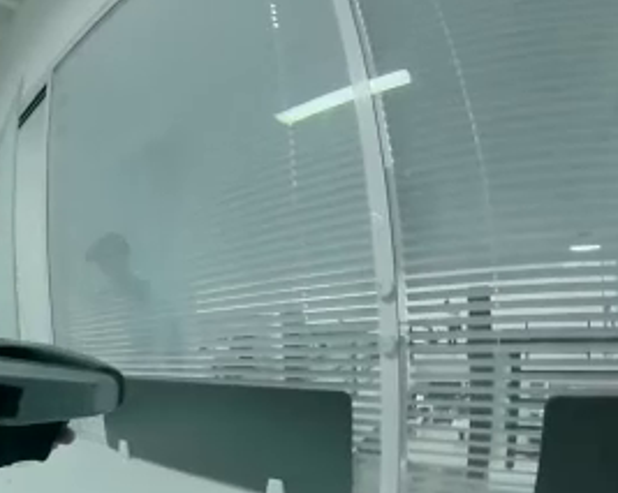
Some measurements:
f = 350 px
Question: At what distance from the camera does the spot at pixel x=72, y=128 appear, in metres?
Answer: Approx. 1.175m.

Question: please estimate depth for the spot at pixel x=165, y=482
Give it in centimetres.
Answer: Approx. 63.8cm.

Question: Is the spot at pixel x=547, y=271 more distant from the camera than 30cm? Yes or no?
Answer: Yes.

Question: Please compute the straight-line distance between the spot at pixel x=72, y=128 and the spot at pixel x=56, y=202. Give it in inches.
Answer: Approx. 11.5in.

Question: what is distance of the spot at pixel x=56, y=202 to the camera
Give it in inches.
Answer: Approx. 45.5in.

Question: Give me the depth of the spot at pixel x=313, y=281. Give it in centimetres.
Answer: Approx. 66.1cm.

